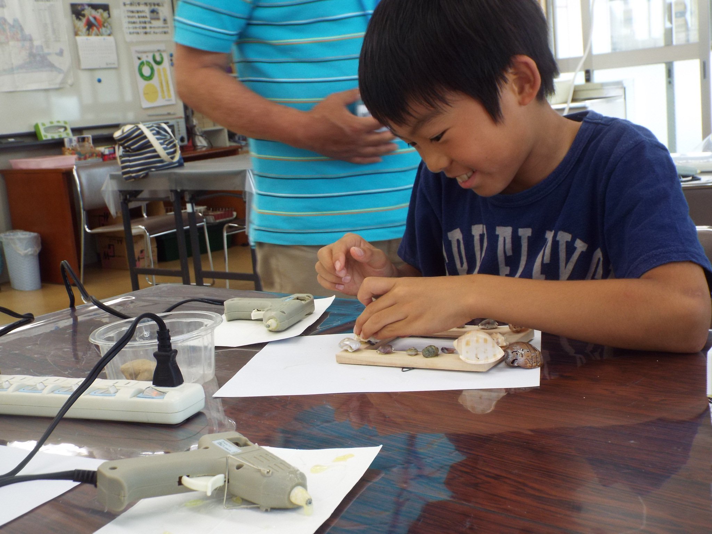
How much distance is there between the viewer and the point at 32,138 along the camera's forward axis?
4465 millimetres

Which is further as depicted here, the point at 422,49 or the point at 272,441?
the point at 422,49

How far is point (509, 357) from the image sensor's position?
0.68 metres

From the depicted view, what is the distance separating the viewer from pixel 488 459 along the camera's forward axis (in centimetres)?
49

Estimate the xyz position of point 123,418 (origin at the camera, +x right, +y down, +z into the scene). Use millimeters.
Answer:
(-216, 141, 626)

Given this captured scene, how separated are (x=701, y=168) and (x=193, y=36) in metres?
1.66

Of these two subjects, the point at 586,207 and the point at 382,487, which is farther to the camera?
the point at 586,207

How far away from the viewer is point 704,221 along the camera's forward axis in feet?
6.23

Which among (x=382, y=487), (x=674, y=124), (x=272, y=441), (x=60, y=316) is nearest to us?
(x=382, y=487)

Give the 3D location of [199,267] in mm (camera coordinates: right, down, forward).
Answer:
(-811, 5, 3482)

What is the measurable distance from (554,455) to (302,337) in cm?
43

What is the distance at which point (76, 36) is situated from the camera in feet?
15.3

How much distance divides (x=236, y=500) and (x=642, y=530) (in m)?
0.26

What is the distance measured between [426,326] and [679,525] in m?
0.37

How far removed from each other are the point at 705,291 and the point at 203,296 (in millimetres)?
744

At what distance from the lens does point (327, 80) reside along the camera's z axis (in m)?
1.15

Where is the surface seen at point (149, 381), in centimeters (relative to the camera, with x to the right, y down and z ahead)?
(-21, 11, 67)

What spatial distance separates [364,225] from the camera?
118 cm

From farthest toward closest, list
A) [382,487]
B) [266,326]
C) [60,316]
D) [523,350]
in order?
[60,316] → [266,326] → [523,350] → [382,487]

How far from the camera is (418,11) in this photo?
80 centimetres

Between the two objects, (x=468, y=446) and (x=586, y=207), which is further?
(x=586, y=207)

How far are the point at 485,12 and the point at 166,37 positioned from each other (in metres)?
5.00

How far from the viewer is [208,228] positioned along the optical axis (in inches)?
198
